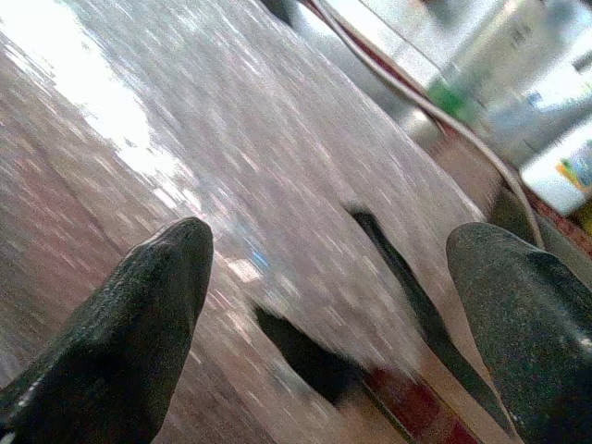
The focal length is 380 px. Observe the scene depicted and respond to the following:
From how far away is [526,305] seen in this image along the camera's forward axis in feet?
0.22

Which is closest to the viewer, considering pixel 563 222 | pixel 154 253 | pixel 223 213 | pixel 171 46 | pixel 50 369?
pixel 50 369

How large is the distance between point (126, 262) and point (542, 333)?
76mm

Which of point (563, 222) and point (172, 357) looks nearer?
point (172, 357)

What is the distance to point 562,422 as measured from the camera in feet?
0.20

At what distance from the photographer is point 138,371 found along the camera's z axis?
2.45 inches

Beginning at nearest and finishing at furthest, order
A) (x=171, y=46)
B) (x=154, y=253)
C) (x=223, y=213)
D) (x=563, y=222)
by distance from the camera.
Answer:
(x=154, y=253), (x=223, y=213), (x=171, y=46), (x=563, y=222)

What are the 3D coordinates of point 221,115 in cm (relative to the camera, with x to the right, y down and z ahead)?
(-2.9, -4.0, 14.6)

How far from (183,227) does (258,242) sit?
34 millimetres

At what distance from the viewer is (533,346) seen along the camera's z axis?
6.6 centimetres

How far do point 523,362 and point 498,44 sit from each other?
555 millimetres

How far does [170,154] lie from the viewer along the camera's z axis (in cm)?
13.5

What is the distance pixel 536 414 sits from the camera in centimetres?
6.6

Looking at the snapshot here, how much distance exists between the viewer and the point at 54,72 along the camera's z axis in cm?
15.6

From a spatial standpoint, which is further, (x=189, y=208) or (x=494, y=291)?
(x=189, y=208)

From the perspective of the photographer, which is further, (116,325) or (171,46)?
(171,46)

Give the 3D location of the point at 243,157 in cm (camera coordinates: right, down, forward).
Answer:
(-1.9, -2.2, 13.6)

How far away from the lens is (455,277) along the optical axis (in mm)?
102

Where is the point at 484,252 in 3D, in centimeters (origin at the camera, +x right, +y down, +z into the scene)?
(4.3, 0.8, 8.6)

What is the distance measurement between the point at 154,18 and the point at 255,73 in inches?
2.06

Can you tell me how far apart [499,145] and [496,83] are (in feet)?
0.28

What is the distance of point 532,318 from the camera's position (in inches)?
2.61

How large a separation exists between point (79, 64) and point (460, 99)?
1.688 ft
